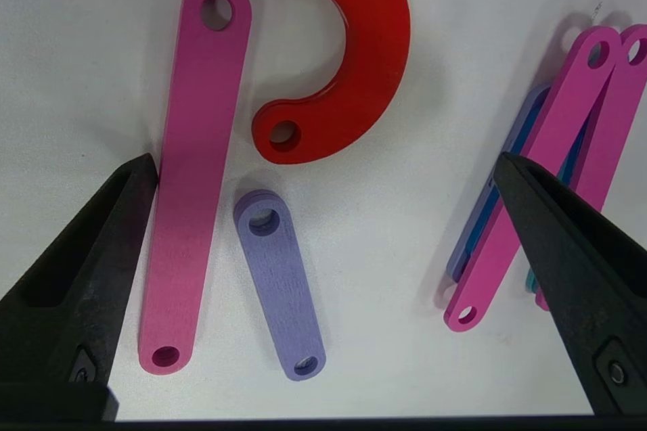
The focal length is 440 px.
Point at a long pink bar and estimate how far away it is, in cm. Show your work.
Pixel: (210, 51)
Opposite edges: (159, 171), (221, 180)
Apparent size = sqrt((221 - 159)**2 + (180 - 171)**2) = 63 px
Actual size ~ 1.7 cm
Distance = focal length * actual size / apparent size = 440 * 1.7 / 63 = 11.9 cm
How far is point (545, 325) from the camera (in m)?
0.230
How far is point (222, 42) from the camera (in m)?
0.113
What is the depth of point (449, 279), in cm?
19.0
